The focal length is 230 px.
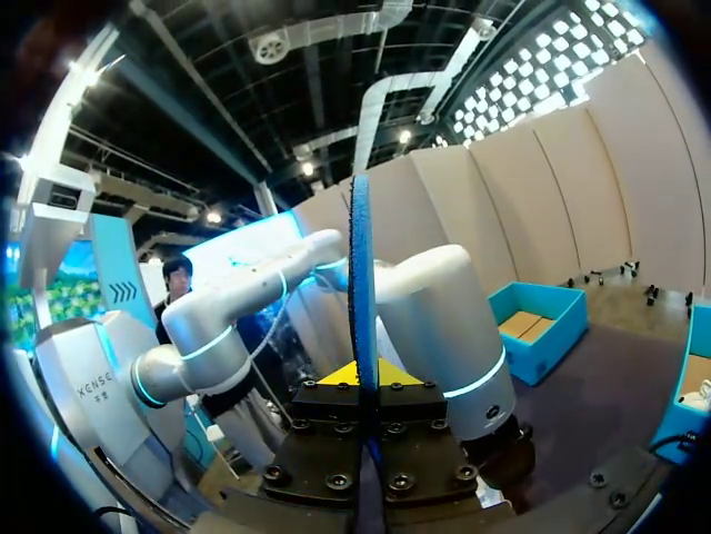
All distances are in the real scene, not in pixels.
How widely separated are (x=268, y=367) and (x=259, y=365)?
0.307ft

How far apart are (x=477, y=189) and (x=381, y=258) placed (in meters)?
1.179

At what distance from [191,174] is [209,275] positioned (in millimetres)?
4090

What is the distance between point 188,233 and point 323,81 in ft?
15.732

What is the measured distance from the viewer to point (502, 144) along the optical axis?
1.845m

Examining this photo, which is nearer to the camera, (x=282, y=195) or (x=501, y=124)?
(x=501, y=124)

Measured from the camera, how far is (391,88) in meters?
3.292

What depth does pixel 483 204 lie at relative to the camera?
2.046m

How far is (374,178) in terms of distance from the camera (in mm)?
1896

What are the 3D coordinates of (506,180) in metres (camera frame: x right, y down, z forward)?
(1.356, -0.936, 1.941)

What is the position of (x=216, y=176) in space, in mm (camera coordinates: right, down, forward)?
(-3644, -2291, 4268)

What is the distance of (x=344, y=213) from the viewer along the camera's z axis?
1972 millimetres

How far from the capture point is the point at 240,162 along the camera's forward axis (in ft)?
13.701

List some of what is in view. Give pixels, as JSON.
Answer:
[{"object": "insole", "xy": [360, 266]}]

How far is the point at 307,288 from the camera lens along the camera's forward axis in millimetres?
2038

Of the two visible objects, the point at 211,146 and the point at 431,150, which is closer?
the point at 431,150

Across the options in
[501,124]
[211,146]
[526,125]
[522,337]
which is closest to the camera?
[522,337]

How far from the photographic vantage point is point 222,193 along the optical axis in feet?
16.118
